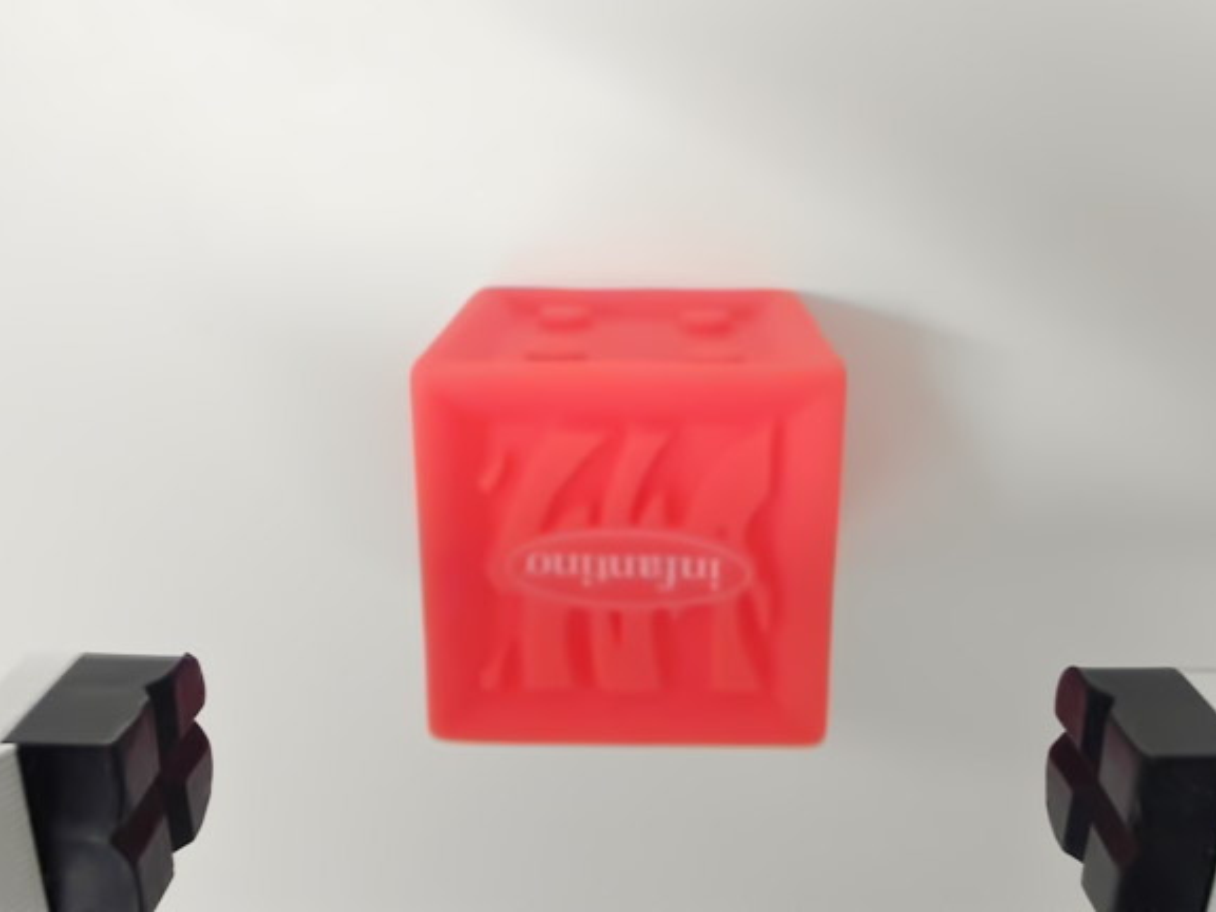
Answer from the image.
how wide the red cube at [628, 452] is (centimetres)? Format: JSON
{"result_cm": 5.3}
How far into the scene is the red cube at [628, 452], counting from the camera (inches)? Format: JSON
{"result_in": 5.3}
